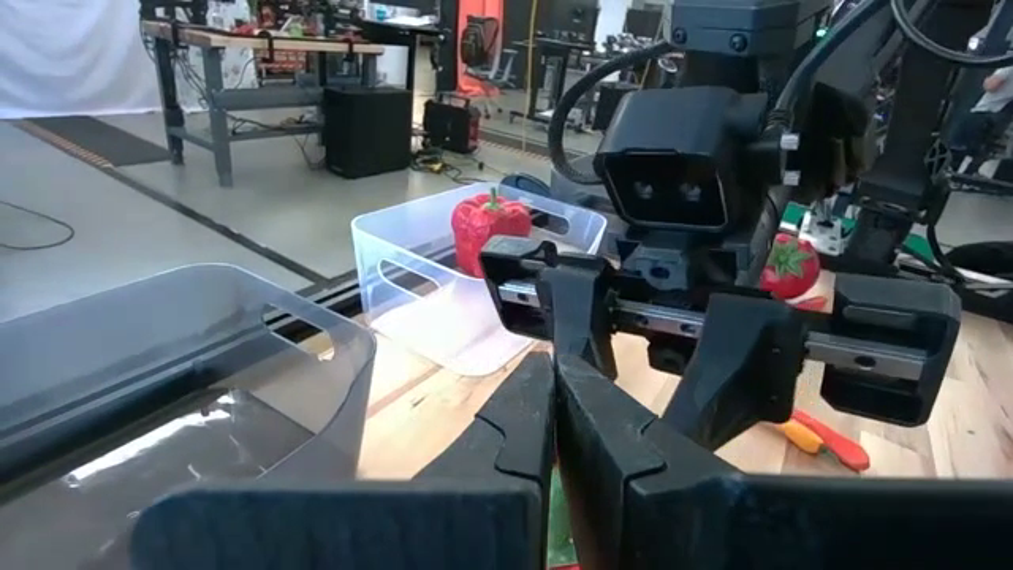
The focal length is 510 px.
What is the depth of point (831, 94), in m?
0.236
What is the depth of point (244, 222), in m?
2.770
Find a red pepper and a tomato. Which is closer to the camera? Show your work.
Red pepper: at (486, 216), depth ~ 45.1 cm
Tomato: at (789, 277), depth ~ 51.1 cm
Comparison: 45.1 < 51.1
Closer: red pepper
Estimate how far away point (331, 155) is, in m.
3.672
